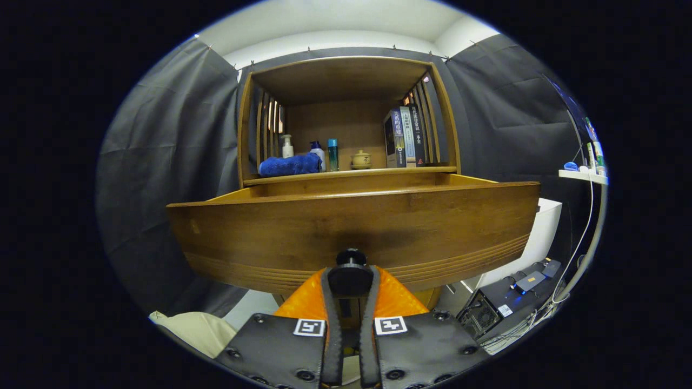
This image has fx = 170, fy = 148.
Question: How far into the scene is the point at 303,165, counting from the camera in mm? Just the number.
Answer: 468

Question: Roughly how far is the point at 385,250 from the drawer at 354,229 in the actual scene in mm? Just the number.
Answer: 37

Question: what's the real distance the point at 331,180 to the point at 224,239
I need it in mm. Just the number.
Answer: 310

Question: The point at 331,180 — depth in mm? Just the number.
Answer: 429

Question: Along the viewing direction, how far away is the point at 224,239 in mm? Just the number.
Answer: 150

Question: Camera-wise, the drawer at 354,229 or the point at 417,83, which is closer?
Answer: drawer at 354,229

Question: Is the point at 205,237 or is the point at 410,82 the farther one from the camera?
Answer: point at 410,82

Question: Estimate how far from the lens the point at 385,250 is. I need it in mm. Just the number.
Answer: 150

